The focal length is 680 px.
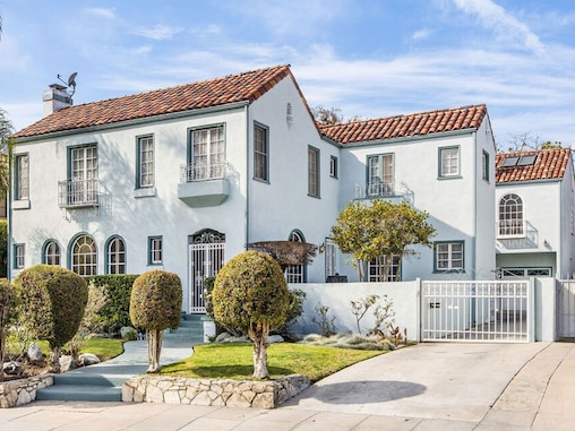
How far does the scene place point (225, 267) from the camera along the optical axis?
36.5 ft

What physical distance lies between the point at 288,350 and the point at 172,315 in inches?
127

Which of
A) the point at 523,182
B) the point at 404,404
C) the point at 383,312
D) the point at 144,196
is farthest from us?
the point at 523,182

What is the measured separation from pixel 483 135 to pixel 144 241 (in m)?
11.6

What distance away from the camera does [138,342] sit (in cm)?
1711

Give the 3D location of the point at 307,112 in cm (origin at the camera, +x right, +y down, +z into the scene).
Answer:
(63, -329, 2172)

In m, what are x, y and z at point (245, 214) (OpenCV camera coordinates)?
(-1.13, -0.03, 18.07)

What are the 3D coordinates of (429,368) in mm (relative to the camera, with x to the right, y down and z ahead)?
(2554, 2748, 12253)

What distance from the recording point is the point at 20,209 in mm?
22647

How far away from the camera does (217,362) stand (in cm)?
1262

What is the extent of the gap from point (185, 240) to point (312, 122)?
595cm

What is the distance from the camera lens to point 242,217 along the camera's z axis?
59.4ft

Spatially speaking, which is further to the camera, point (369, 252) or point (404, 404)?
point (369, 252)

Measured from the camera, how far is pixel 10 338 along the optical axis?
42.6ft

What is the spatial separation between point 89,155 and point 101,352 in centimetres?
845

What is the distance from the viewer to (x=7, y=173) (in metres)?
17.7

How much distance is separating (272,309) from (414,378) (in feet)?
9.18

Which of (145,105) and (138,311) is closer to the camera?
(138,311)

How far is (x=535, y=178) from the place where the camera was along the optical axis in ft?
93.1

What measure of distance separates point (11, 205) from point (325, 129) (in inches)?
453

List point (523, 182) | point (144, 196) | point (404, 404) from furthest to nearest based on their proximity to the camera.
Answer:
1. point (523, 182)
2. point (144, 196)
3. point (404, 404)

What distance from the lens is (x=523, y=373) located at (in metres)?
11.5

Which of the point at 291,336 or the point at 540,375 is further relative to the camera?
the point at 291,336
